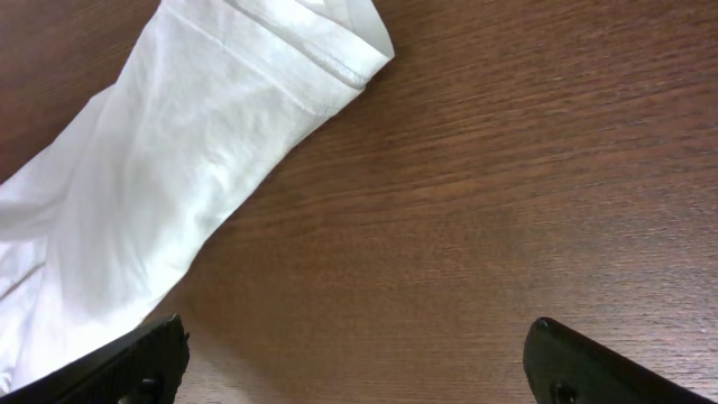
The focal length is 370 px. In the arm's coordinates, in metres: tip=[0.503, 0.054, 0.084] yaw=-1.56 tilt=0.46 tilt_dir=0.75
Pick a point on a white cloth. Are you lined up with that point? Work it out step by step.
White cloth: at (245, 67)
Going straight down, the gripper lands at: (415, 255)
Offset right in the image ~ -0.090 m
Offset up in the image ~ 0.095 m
Image right, in the arm's axes = (cos(yaw), sin(yaw)) = (cos(-1.56), sin(-1.56)) = (0.011, -1.000)
Image up, in the arm's axes = (-sin(yaw), cos(yaw)) = (1.000, 0.011)
Move = offset right * image right + offset up * image up = -0.090 * (0.011, -1.000) + 0.095 * (1.000, 0.011) = (0.094, 0.091) m
New position = tip + move = (0.503, 0.054) + (0.094, 0.091) = (0.597, 0.145) m
Length of the move = sqrt(0.094**2 + 0.091**2) = 0.131 m
Lined up (within 0.02 m)? 0.131 >= 0.02, so no
